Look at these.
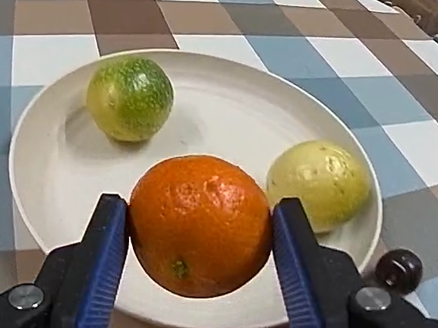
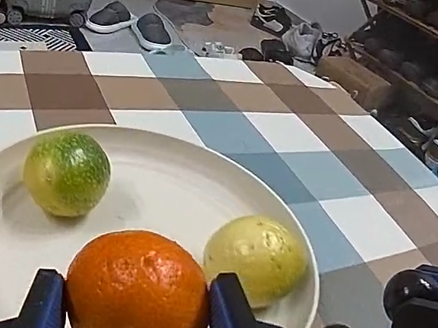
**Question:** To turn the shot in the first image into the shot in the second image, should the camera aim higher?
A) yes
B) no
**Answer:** A)

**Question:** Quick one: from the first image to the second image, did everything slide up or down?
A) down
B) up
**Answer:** A)

